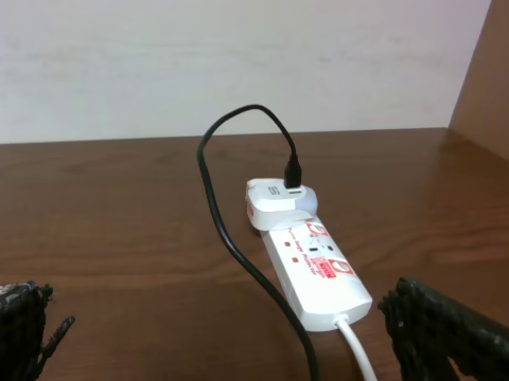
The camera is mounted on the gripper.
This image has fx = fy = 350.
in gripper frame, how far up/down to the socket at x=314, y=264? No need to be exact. Down: 5 inches.
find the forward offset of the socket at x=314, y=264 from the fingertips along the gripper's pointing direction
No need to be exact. About 7 inches.
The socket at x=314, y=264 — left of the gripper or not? No.
